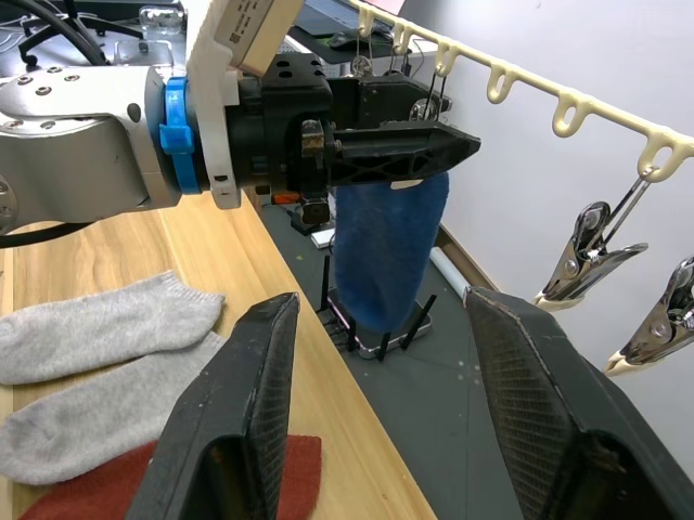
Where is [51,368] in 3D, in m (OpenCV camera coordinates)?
(-0.230, 0.088, 0.327)

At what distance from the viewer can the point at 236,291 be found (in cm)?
41.4

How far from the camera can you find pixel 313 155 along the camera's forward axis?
0.608 feet

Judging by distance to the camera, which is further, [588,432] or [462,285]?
[462,285]

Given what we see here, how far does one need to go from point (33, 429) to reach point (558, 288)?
1.152 ft

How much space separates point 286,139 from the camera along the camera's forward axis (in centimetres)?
18.4

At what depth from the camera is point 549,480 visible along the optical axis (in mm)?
64

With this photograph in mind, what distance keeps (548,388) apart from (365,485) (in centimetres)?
28.4

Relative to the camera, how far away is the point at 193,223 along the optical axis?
1.589ft

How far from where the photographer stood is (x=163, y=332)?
362mm

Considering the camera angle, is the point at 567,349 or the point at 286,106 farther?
the point at 286,106

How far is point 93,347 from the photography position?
1.136 ft

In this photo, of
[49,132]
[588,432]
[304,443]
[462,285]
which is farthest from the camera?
[462,285]

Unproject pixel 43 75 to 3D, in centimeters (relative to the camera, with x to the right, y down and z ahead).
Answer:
(-12.5, -7.4, 17.3)

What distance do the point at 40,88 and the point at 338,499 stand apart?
296 millimetres

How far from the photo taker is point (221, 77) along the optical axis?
0.522 feet

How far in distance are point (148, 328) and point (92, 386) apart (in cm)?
6.2
